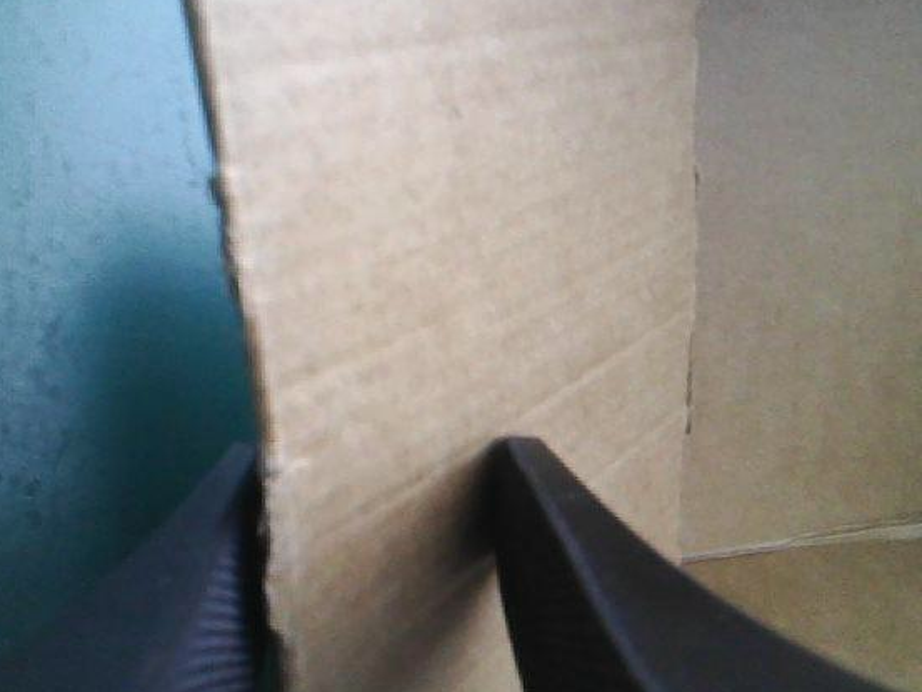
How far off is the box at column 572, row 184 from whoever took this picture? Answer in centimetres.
It's about 12.6 centimeters away.
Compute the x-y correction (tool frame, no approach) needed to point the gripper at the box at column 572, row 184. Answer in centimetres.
Go 2.8 centimeters to the right and 4.2 centimeters up.
